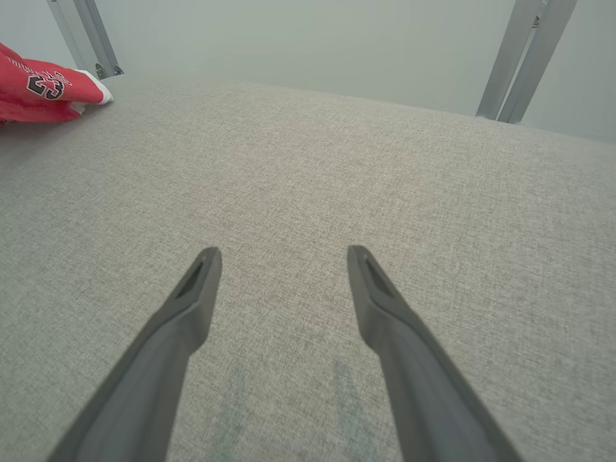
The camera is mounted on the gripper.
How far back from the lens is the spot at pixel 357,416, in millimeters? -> 139 millimeters
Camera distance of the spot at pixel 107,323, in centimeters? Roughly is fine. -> 17 centimeters
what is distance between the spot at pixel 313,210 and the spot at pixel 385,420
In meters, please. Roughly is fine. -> 0.13 meters
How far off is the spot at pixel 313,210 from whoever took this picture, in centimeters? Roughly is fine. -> 22 centimeters
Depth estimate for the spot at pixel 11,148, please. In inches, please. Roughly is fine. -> 12 inches
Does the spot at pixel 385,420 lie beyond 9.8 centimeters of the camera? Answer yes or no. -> Yes
